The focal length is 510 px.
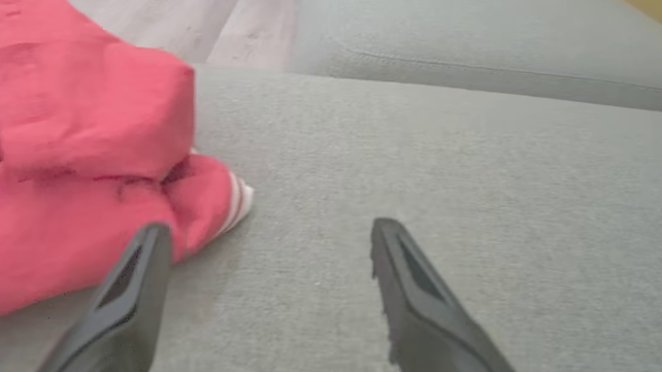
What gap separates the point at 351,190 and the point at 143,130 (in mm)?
129

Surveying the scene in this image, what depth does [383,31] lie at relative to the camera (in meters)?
0.639

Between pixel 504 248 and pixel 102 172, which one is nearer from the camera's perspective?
pixel 102 172

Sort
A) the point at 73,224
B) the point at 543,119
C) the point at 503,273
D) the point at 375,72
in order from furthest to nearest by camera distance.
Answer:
1. the point at 375,72
2. the point at 543,119
3. the point at 503,273
4. the point at 73,224

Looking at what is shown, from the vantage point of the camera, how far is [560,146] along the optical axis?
36.8 cm

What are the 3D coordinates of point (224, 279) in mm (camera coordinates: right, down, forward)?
(-49, 43, 227)

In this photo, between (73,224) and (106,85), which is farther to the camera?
(106,85)

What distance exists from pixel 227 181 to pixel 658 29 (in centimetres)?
77.8

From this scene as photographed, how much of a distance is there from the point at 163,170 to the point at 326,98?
214 millimetres

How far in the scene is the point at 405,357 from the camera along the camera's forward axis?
84 millimetres

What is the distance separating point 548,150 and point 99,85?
0.289 m

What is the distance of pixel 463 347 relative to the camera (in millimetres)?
74

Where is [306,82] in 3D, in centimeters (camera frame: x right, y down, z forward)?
(-2.1, -8.9, 43.4)

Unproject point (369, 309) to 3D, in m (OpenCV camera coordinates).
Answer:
(0.017, 0.054, 0.224)

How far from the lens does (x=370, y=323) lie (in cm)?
21.9

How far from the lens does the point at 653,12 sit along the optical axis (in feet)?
3.035

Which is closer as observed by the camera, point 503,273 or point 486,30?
point 503,273

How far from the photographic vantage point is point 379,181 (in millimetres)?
303

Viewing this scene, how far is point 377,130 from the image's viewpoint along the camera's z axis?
0.359m

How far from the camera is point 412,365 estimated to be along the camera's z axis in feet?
0.270

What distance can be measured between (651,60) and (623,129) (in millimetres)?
325

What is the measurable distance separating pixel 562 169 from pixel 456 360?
29.8 cm

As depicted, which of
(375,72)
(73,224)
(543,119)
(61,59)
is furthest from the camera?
(375,72)
